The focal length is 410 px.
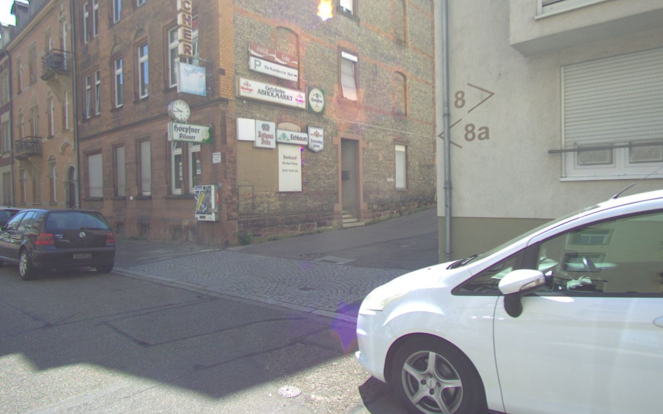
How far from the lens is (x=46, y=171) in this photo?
22.0m

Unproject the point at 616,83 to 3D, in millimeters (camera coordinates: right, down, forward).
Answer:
(4000, -1695, 6134)

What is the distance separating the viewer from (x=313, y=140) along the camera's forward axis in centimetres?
1464

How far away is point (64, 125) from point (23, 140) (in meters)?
7.75

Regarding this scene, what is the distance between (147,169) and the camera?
15.0 metres

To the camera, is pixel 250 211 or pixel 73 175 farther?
pixel 73 175

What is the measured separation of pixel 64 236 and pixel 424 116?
17678 mm

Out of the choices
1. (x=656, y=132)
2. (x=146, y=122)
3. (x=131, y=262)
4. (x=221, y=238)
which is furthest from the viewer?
(x=146, y=122)

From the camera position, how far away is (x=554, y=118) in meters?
6.52

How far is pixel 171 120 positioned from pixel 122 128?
11.9ft

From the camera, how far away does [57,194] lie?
68.3 feet

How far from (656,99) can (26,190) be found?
98.3 feet

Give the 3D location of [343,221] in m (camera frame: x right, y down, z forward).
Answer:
(0.48, 0.54, 16.47)

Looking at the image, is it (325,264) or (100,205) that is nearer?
(325,264)

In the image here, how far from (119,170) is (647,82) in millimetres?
16719

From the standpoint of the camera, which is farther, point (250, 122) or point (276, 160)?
point (276, 160)

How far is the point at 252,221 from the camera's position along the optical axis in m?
12.7

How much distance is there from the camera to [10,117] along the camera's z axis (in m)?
26.1

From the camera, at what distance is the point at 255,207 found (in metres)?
12.8

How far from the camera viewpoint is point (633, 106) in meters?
6.02

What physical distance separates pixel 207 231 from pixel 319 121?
227 inches

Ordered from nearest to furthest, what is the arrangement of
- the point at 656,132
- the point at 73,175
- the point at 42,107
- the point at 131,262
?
the point at 656,132 < the point at 131,262 < the point at 73,175 < the point at 42,107

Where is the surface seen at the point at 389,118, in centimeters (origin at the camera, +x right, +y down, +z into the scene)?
(258, -386, 1883)
